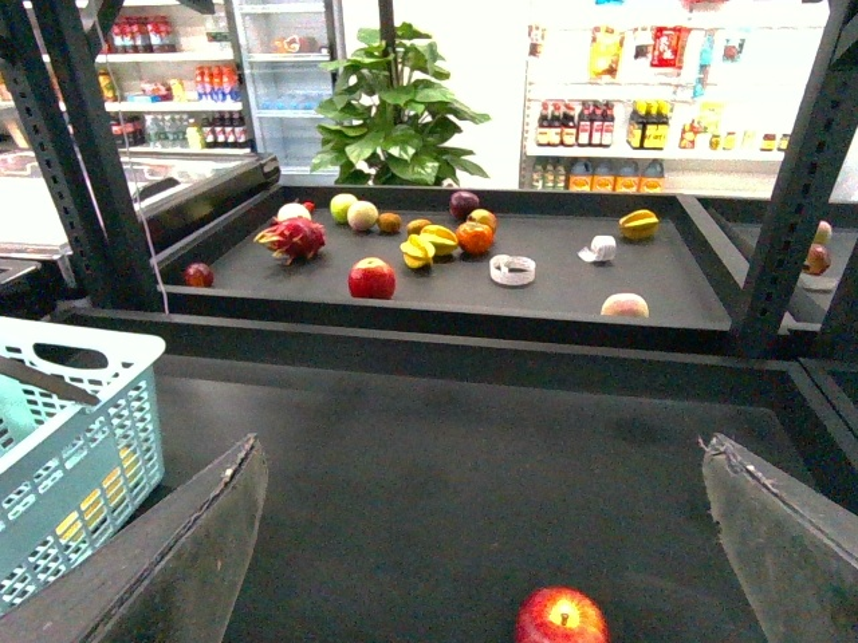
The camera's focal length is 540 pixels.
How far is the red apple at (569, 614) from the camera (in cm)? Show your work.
True size: about 7.5 cm
Edge pixels: (518, 614), (603, 614)
Size in the image = 603 - 518 = 85 px
Distance = focal length * true size / size in the image = 540 * 7.5 / 85 = 47.6 cm
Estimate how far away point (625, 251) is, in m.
1.277
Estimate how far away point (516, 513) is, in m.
0.621
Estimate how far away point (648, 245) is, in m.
1.298
